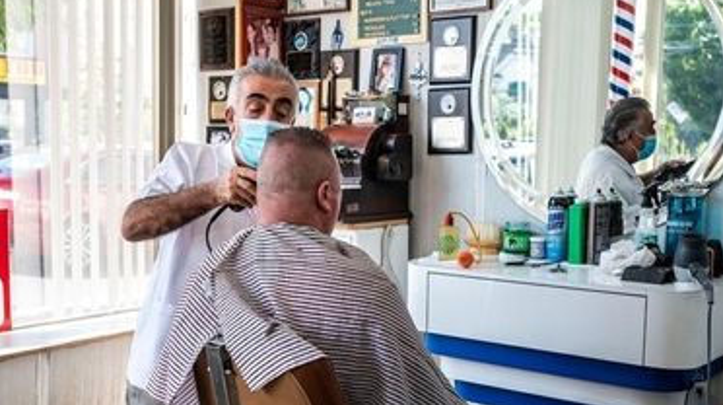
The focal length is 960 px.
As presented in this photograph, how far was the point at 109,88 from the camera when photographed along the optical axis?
3.32 metres

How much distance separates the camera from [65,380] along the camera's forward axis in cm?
290

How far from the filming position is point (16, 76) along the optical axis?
303 centimetres

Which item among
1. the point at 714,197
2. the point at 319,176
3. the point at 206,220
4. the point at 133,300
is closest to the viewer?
the point at 319,176

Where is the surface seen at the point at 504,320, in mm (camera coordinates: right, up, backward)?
(395, -329, -2697)

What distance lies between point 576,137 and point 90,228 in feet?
5.36

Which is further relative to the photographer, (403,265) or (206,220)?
(403,265)

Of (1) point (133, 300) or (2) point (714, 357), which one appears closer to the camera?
(2) point (714, 357)

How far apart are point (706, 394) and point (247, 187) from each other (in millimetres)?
1376

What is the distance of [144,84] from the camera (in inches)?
137

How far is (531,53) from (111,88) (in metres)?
1.42

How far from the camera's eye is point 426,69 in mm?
3275

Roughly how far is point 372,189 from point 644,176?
2.74ft

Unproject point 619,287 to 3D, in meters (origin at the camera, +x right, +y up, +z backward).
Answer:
(0.66, -0.22, -2.52)

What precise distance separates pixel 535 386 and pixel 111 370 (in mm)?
1354

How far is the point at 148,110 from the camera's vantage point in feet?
11.5

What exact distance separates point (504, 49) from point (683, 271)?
94cm

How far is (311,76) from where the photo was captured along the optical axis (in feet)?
11.4

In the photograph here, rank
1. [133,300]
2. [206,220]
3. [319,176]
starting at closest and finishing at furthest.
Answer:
[319,176] < [206,220] < [133,300]

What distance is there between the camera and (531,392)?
268 cm

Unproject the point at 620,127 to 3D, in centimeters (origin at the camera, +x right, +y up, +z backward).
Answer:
(77, 22, -294)

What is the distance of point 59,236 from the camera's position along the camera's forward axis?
316 centimetres
